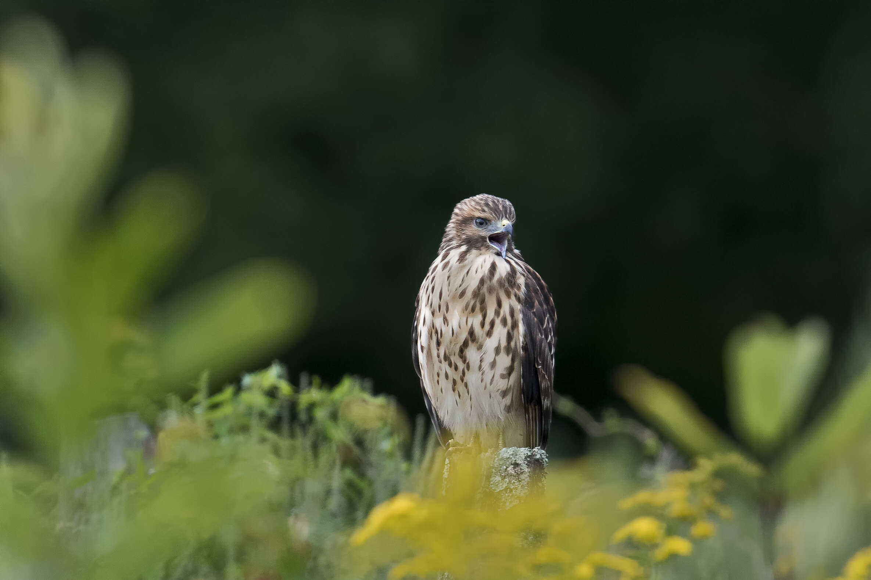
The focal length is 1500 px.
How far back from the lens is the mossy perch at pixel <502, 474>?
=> ~2.11 meters
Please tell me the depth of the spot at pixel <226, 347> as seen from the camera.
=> ~1.10 meters
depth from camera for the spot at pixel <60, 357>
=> ~1.09 meters
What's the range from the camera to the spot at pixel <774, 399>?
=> ~1.88 meters
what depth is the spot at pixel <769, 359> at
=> ~1.93 meters
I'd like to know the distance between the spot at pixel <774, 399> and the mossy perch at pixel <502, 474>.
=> ~0.42 meters
